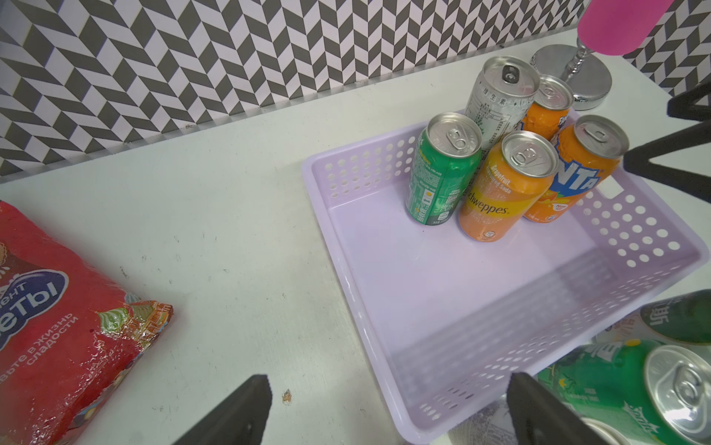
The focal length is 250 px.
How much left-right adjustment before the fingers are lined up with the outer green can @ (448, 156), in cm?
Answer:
right by 6.7 centimeters
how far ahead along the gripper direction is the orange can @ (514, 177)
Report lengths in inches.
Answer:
6.7 inches
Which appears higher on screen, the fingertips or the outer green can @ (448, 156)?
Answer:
the outer green can @ (448, 156)
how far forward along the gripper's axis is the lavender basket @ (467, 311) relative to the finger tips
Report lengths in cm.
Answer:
16.0 centimeters
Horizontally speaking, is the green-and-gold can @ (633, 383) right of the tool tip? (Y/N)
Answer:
Y
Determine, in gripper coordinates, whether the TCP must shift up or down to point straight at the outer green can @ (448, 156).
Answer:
up
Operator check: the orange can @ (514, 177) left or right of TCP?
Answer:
right
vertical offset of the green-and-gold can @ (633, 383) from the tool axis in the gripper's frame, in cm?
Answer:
down by 7.1 centimeters
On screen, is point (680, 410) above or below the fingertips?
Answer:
below
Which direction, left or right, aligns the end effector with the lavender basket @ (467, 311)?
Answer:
right
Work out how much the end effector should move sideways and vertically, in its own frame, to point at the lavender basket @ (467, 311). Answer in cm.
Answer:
right by 10.4 centimeters, down by 11.2 centimeters
